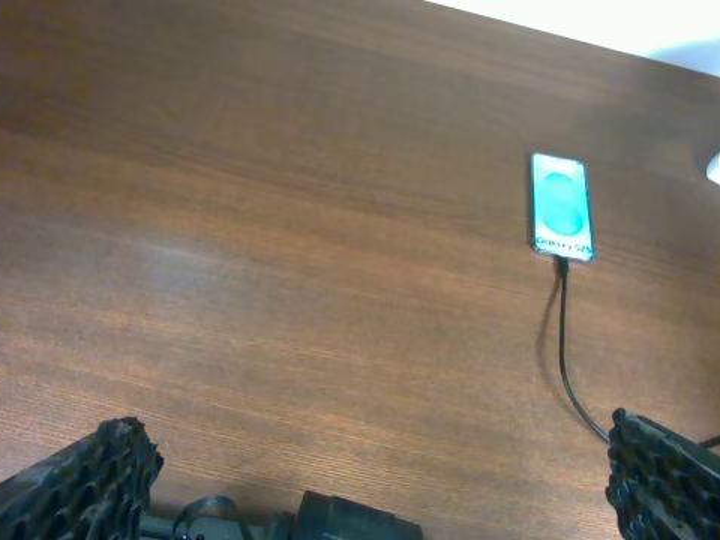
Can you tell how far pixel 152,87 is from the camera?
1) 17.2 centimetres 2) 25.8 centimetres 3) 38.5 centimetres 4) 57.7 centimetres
4) 57.7 centimetres
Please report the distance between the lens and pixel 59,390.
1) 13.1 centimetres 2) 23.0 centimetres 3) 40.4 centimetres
3) 40.4 centimetres
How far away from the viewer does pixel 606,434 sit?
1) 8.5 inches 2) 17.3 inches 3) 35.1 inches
2) 17.3 inches
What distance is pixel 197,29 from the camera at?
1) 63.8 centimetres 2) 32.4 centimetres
1) 63.8 centimetres
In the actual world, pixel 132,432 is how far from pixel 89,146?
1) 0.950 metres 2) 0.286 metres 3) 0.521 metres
3) 0.521 metres
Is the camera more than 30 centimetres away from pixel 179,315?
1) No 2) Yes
2) Yes
